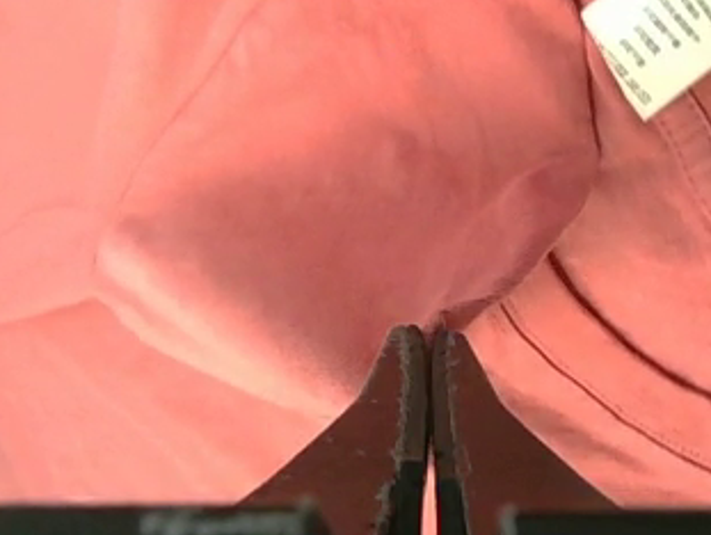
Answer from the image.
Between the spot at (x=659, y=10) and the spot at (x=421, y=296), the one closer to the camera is the spot at (x=659, y=10).
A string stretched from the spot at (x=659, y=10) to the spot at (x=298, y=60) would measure 3.4 inches.
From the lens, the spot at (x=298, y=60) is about 8.5 inches away.
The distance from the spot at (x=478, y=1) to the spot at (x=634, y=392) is 4.0 inches.
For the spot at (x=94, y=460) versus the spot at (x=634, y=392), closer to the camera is the spot at (x=634, y=392).
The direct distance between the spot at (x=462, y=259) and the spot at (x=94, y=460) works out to 13.3 inches.
